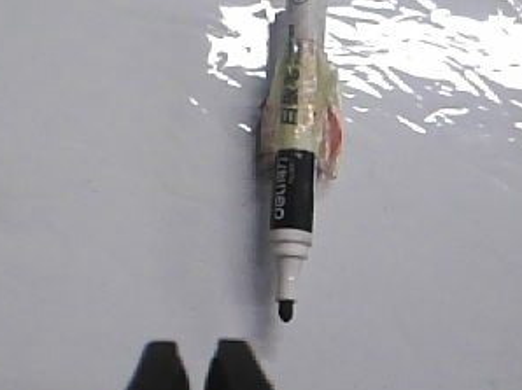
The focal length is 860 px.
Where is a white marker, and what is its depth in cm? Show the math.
Location: (298, 114)
Edges: (275, 131), (321, 134)
Apparent span = √((321 − 275)² + (134 − 131)²) = 46 px
Actual span ≈ 1.6 cm
Distance = focal length × actual span / apparent span = 860 × 1.6 / 46 = 29.9 cm
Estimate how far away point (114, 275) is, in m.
0.305
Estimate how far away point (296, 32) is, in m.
0.312
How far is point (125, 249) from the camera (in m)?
0.308
